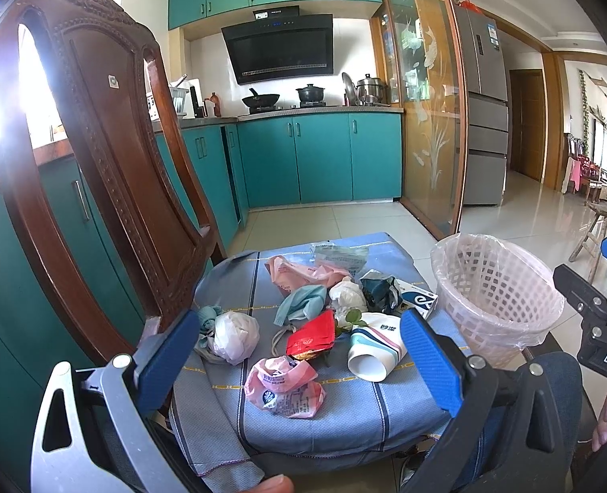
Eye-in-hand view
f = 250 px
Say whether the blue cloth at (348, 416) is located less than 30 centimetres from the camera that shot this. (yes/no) yes
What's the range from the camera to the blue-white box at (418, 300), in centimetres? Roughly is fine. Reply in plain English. The z-distance from the camera to the blue-white box at (418, 300) is 34 centimetres.
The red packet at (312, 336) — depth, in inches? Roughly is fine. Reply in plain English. The distance between the lens and the red packet at (312, 336) is 11 inches.
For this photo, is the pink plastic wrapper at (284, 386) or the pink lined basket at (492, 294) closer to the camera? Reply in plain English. Of the pink plastic wrapper at (284, 386) and the pink lined basket at (492, 294), the shallower in depth is the pink plastic wrapper.
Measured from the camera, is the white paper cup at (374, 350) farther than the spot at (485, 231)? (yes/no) no
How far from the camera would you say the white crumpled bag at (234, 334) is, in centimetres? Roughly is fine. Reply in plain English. Measured from the camera, the white crumpled bag at (234, 334) is 27 centimetres away.
